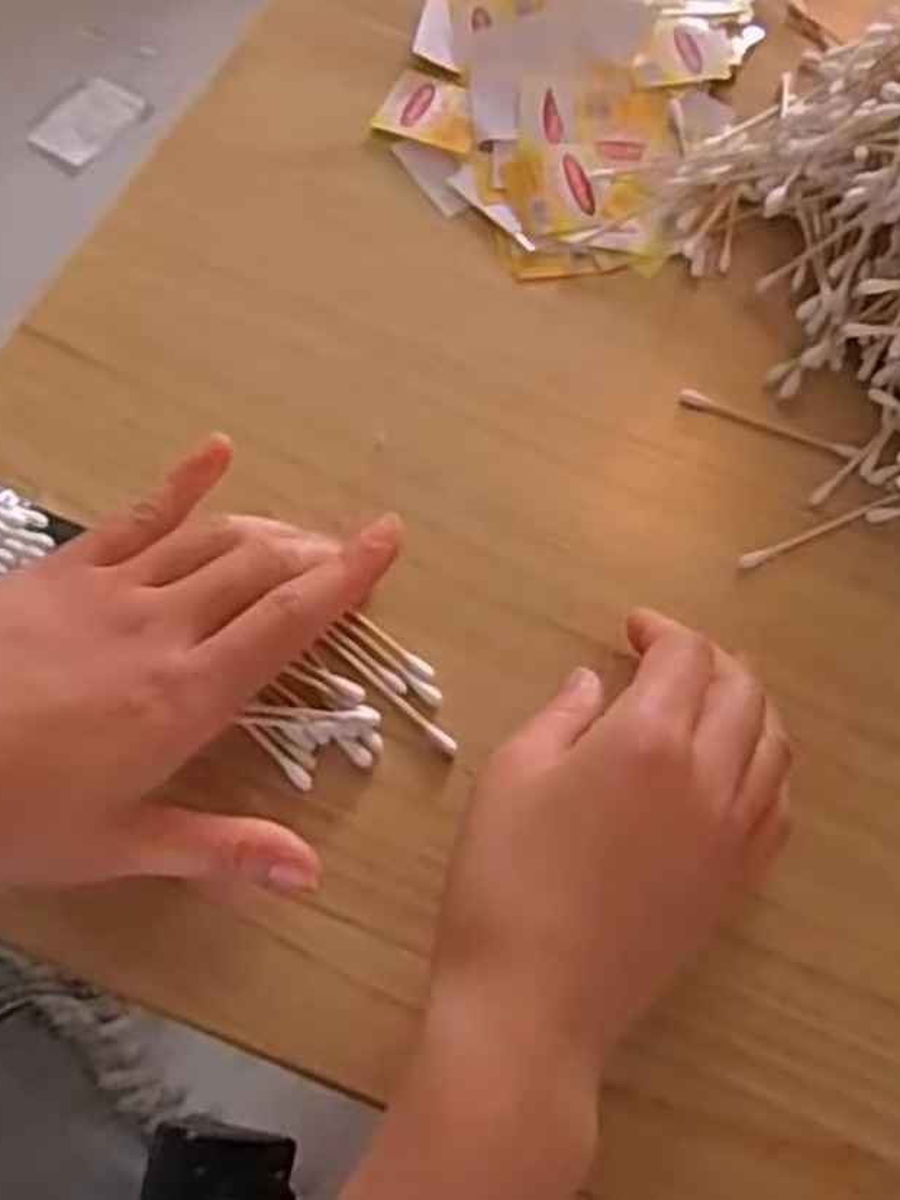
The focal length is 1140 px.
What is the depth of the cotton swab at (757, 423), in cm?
43.0
